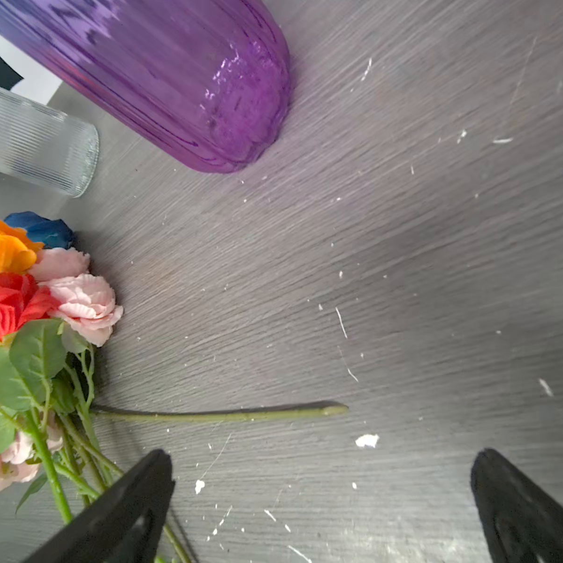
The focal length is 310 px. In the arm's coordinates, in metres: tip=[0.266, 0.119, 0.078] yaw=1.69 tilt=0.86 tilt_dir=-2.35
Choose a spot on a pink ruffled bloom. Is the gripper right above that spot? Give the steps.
Pink ruffled bloom: pixel (89, 309)
Spot straight below the gripper: (405, 417)
Gap right in the picture ≈ -0.275 m
Gap up in the picture ≈ 0.062 m
Picture right, in the arm's axes = (cos(yaw), sin(yaw)) = (cos(1.69), sin(1.69)) = (-0.119, 0.993)
Picture up, in the arm's axes = (-sin(yaw), cos(yaw)) = (-0.993, -0.119)
Move = gap right × picture right + gap up × picture up = -0.275 × (-0.119, 0.993) + 0.062 × (-0.993, -0.119) = (-0.029, -0.280) m
Target = tip + move = (0.266, 0.119) + (-0.029, -0.280) = (0.237, -0.161) m
Length of the move = √((-0.029)² + (-0.280)²) = 0.281 m
Lined up (within 0.02 m)? 0.281 ≥ 0.02, so no
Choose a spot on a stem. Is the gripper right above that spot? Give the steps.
Stem: pixel (327, 411)
Spot straight below the gripper: (405, 417)
Gap right in the picture ≈ -0.044 m
Gap up in the picture ≈ -0.002 m
Picture right, in the arm's axes = (cos(yaw), sin(yaw)) = (cos(1.69), sin(1.69)) = (-0.119, 0.993)
Picture up, in the arm's axes = (-sin(yaw), cos(yaw)) = (-0.993, -0.119)
Move = gap right × picture right + gap up × picture up = -0.044 × (-0.119, 0.993) + (-0.002) × (-0.993, -0.119) = (0.007, -0.043) m
Target = tip + move = (0.266, 0.119) + (0.007, -0.043) = (0.273, 0.076) m
Length of the move = √(0.007² + (-0.043)²) = 0.044 m
Lined up (within 0.02 m)? 0.044 ≥ 0.02, so no
